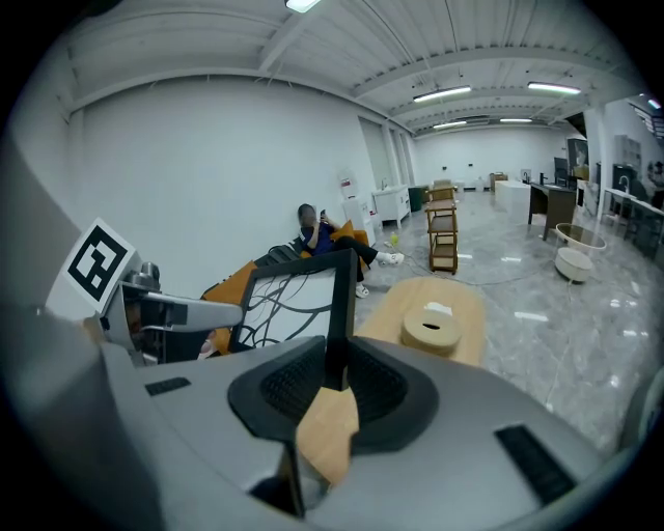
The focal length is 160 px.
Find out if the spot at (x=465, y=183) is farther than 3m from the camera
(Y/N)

Y.

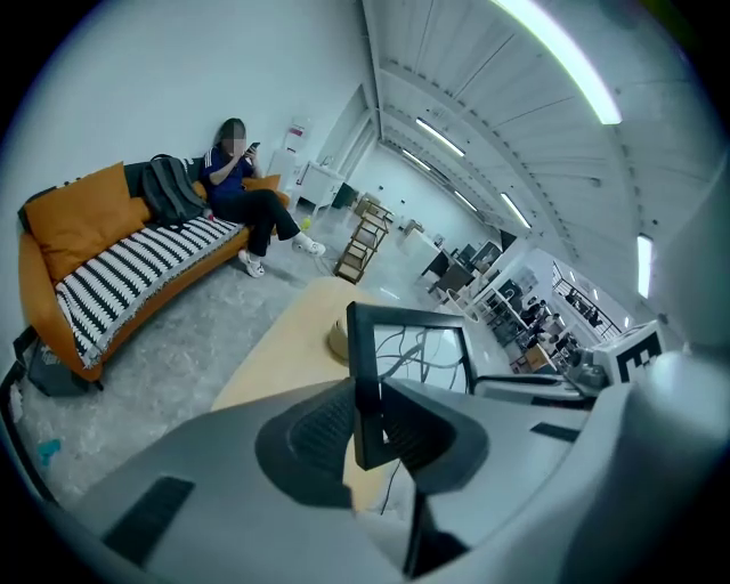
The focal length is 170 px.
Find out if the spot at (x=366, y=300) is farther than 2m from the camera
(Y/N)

N.

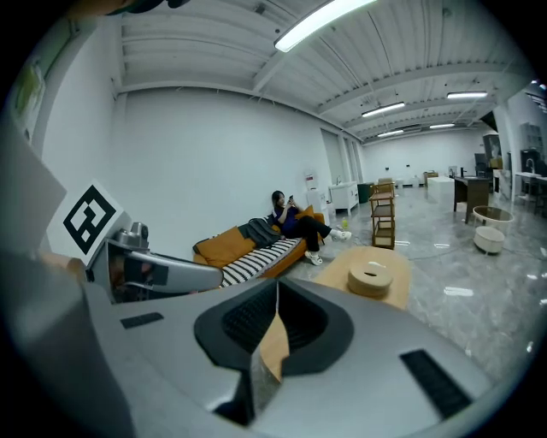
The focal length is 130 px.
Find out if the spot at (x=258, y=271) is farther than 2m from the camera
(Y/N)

N.

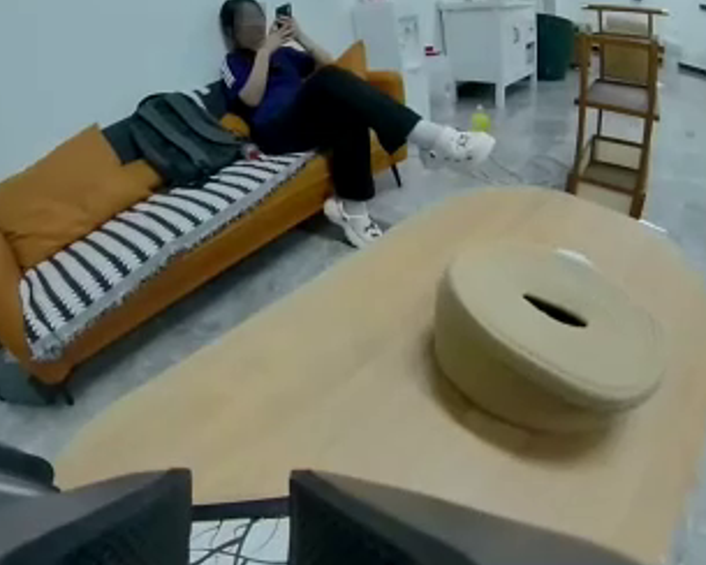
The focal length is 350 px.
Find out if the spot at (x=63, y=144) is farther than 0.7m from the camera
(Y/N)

Y.

